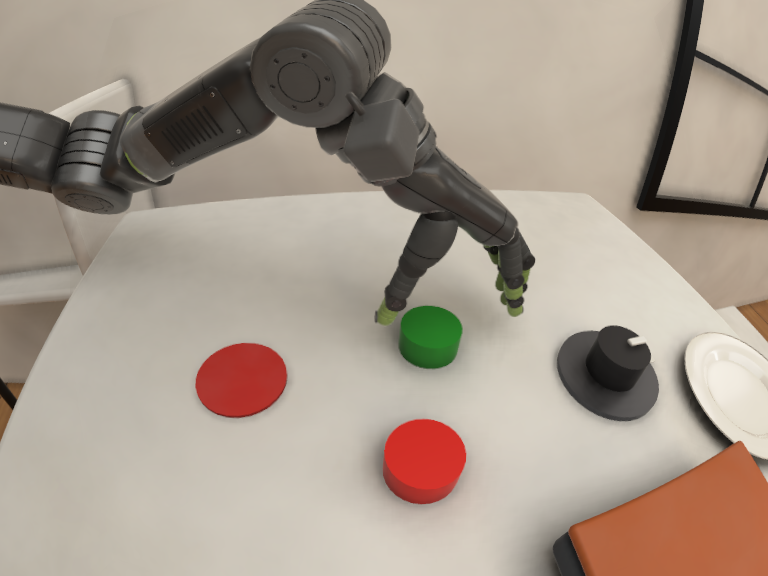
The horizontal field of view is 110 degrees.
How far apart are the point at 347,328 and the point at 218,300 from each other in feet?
0.467

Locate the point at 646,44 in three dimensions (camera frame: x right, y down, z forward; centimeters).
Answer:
(70.0, -65.0, 76.4)

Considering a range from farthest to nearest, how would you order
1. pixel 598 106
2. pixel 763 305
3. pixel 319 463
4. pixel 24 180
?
1. pixel 763 305
2. pixel 598 106
3. pixel 24 180
4. pixel 319 463

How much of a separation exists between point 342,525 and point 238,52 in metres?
0.311

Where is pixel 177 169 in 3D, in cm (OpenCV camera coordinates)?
(-17.3, -9.9, 29.3)

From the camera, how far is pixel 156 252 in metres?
0.459

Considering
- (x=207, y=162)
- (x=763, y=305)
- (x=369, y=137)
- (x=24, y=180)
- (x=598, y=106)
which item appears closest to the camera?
(x=369, y=137)

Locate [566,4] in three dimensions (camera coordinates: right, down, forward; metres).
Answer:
(0.422, -0.656, 0.694)

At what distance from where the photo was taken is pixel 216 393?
0.973 ft

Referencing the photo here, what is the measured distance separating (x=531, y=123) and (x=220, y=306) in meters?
0.837

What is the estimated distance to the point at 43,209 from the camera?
2.454ft

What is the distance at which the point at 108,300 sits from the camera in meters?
0.380

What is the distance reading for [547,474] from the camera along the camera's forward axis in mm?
255

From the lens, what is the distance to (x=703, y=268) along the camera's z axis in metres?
1.374

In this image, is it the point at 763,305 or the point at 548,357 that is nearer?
the point at 548,357

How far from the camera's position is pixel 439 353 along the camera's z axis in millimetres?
324

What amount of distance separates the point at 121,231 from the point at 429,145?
49.4cm

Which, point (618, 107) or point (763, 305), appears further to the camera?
point (763, 305)

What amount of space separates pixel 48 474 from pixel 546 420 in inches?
16.02

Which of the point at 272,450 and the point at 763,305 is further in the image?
the point at 763,305

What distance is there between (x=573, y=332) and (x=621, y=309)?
92 millimetres

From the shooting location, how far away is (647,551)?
0.155m

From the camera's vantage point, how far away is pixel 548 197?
0.652 meters
